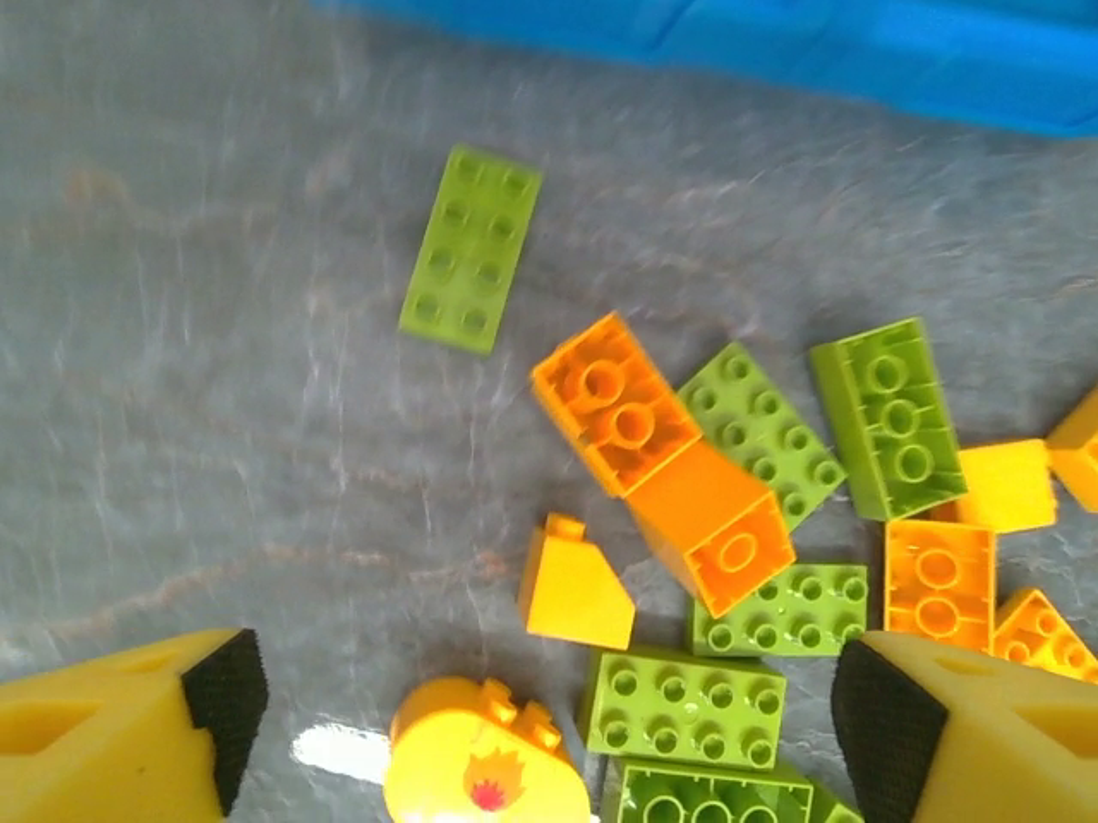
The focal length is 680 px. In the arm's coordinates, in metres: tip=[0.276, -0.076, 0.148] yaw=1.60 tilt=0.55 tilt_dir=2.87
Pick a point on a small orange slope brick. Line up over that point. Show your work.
Small orange slope brick: at (573, 585)
Going straight down, the gripper lands at: (482, 544)
Error right in the picture ≈ 0.025 m
Error up in the picture ≈ -0.010 m
Picture right, in the arm's axes = (cos(yaw), sin(yaw)) = (cos(1.60), sin(1.60)) = (-0.029, 1.000)
Picture up, in the arm's axes = (-sin(yaw), cos(yaw)) = (-1.000, -0.029)
Move = error right · picture right + error up · picture up = 0.025 · (-0.029, 1.000) + (-0.010) · (-1.000, -0.029) = (0.009, 0.025) m
Goal = tip + move = (0.276, -0.076) + (0.009, 0.025) = (0.285, -0.051) m
Length of the move = √(0.009² + 0.025²) = 0.027 m
Already lined up (within 0.02 m)? 0.027 ≥ 0.02, so no
